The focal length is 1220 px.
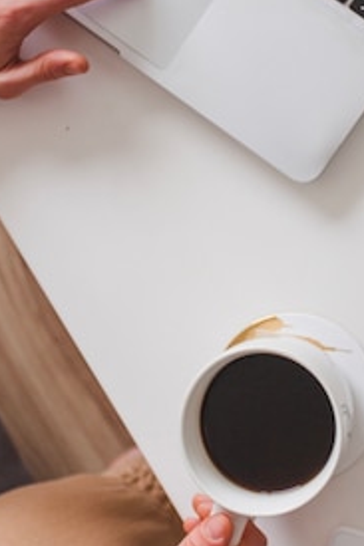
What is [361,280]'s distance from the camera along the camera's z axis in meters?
0.78

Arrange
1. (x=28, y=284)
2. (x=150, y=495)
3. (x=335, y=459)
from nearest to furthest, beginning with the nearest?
1. (x=335, y=459)
2. (x=150, y=495)
3. (x=28, y=284)

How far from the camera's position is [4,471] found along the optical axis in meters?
1.27

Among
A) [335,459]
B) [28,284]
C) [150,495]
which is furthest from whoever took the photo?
[28,284]

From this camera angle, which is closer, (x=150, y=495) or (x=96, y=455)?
(x=150, y=495)

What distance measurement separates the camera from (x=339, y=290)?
787mm

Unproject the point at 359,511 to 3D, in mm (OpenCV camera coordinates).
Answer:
(114, 153, 797)

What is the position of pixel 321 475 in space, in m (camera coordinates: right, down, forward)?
(0.08, 0.12, 0.71)

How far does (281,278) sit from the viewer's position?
0.79 meters

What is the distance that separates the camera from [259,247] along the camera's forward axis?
79 cm

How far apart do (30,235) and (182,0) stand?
185mm

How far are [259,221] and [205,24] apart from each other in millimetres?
132

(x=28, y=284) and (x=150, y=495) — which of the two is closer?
(x=150, y=495)

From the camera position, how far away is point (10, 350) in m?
1.31

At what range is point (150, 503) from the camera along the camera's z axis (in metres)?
1.05

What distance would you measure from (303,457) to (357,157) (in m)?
0.19

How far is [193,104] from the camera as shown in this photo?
77 cm

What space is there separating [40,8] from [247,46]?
0.14 m

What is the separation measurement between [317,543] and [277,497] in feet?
0.30

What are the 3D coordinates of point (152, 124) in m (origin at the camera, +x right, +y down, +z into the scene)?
(-0.02, -0.10, 0.80)

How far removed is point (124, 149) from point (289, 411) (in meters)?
0.20

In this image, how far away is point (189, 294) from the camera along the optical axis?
2.64 ft

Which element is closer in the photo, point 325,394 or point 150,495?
point 325,394
